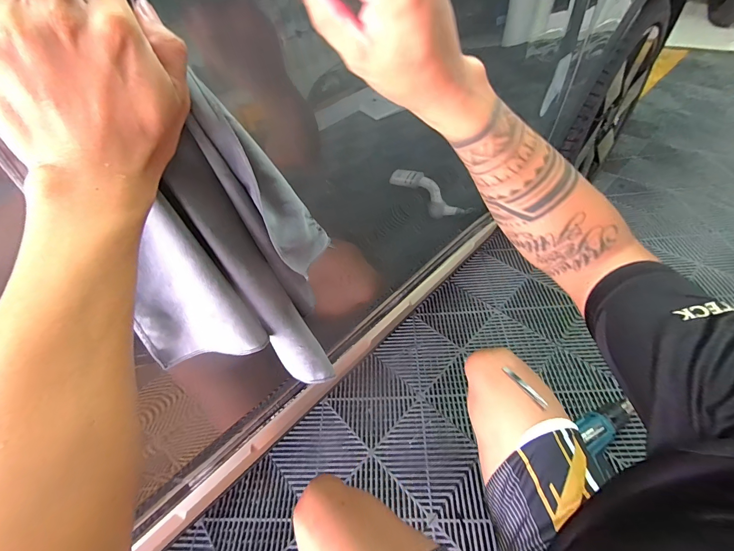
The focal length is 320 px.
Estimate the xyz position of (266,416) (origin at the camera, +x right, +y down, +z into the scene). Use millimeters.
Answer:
(-191, 266, 611)

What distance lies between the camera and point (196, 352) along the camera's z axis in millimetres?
314

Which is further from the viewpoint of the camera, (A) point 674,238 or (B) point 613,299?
(A) point 674,238

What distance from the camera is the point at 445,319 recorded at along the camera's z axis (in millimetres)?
1126

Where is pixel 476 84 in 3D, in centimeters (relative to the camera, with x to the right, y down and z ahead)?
(7.3, -12.7, 21.6)

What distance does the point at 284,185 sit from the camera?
28.8cm

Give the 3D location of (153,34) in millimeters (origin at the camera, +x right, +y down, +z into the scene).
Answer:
(-119, -134, 180)

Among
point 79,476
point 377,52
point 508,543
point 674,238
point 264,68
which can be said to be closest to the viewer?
point 79,476

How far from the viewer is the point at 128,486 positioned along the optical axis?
161 millimetres

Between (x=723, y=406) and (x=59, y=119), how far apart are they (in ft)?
1.270

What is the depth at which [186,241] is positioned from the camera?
0.242 meters

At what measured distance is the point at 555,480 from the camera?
475mm

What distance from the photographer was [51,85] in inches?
6.23

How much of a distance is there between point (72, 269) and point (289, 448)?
0.890 metres

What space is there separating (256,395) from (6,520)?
0.641 m

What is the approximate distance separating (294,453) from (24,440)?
873 millimetres

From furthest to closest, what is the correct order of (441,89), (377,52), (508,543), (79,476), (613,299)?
(508,543) > (613,299) > (441,89) > (377,52) > (79,476)

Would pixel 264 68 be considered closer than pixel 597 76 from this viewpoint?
Yes

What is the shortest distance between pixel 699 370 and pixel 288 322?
312 millimetres

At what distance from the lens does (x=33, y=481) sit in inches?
5.20

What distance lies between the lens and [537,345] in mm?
1015

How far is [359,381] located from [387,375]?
89mm

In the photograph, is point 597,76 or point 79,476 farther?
point 597,76
